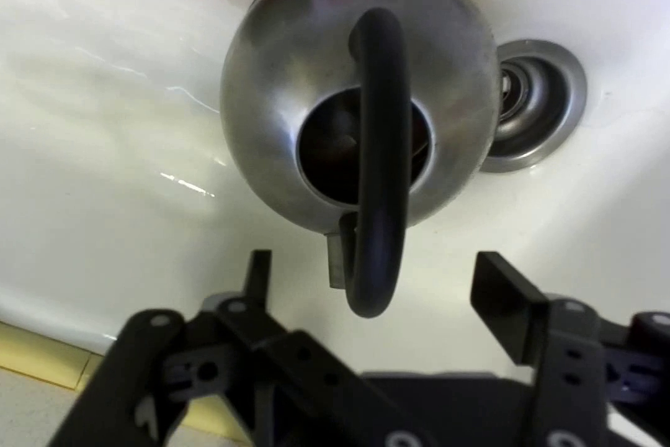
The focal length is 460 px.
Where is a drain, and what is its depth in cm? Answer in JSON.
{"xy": [544, 79], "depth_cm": 35.6}
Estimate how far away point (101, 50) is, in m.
0.353
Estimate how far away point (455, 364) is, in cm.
45.1
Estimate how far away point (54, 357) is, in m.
0.308
